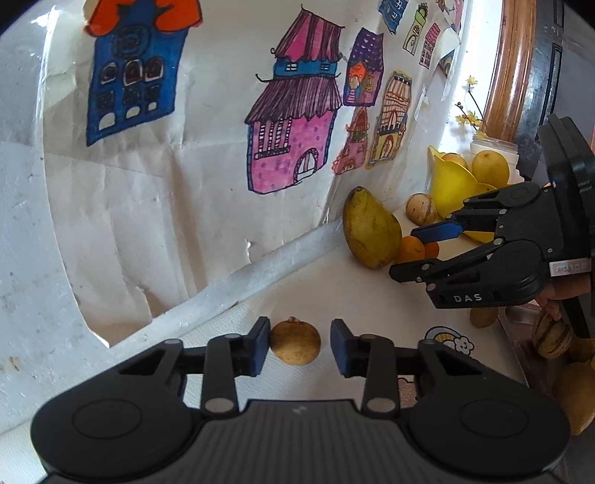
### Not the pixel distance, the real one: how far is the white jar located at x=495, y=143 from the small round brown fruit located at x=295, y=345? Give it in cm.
38.6 centimetres

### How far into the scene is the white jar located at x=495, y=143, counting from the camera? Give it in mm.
297 millimetres

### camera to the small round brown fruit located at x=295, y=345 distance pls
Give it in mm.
137 millimetres

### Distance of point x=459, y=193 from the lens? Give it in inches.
13.1 inches

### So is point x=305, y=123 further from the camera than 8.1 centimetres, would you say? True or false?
true

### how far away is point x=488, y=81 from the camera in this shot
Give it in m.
0.349 metres

